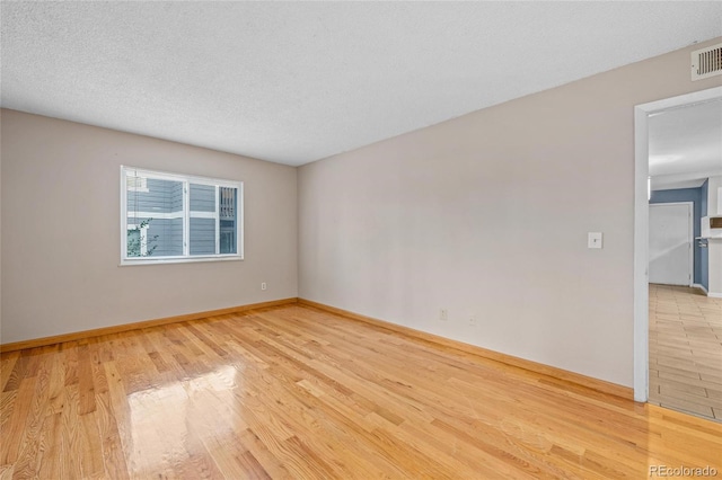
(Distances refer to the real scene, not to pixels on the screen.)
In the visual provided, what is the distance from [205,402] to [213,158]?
3515mm

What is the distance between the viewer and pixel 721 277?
5469 mm

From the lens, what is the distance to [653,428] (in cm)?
180

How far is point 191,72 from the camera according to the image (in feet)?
7.69

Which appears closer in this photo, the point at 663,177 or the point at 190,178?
the point at 190,178

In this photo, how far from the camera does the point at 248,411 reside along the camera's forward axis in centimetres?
198

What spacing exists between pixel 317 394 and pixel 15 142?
3940 mm

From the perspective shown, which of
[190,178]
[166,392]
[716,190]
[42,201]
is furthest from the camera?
[716,190]

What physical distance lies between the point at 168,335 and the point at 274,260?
1.95 meters

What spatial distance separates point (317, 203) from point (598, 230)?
3767 millimetres

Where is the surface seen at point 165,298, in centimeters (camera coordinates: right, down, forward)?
(-261, 78, 403)

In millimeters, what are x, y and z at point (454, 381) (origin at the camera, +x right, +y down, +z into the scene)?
(743, 1130, 2412)

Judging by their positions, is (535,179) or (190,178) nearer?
(535,179)

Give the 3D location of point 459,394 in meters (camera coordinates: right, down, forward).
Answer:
(0.72, 1.13, 2.20)

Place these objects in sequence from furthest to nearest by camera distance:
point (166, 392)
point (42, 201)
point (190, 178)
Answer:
1. point (190, 178)
2. point (42, 201)
3. point (166, 392)

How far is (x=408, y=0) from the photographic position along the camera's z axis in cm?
163

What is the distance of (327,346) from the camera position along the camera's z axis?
3.19 m

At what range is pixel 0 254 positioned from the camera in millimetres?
3010

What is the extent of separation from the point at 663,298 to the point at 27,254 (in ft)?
30.6

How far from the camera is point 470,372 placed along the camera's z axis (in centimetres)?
258

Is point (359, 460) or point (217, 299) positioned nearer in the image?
point (359, 460)

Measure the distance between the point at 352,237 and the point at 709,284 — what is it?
22.4 feet

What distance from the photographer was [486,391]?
225 centimetres
